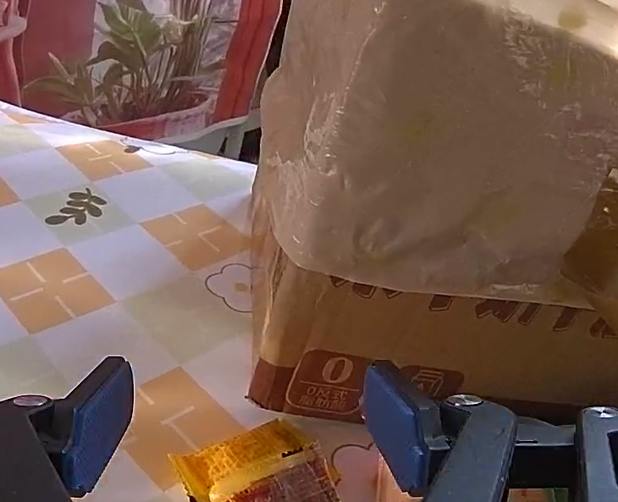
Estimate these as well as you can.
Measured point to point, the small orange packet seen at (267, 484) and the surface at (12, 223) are 23.2 cm apart.
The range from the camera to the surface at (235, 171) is 49.2 cm.
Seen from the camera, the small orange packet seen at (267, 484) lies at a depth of 26.1 cm.
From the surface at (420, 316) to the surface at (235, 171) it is 26.1 cm.
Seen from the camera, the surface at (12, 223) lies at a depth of 36.8 cm.
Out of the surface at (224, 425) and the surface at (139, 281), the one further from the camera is the surface at (139, 281).
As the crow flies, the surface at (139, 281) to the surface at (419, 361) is 17.1 cm.
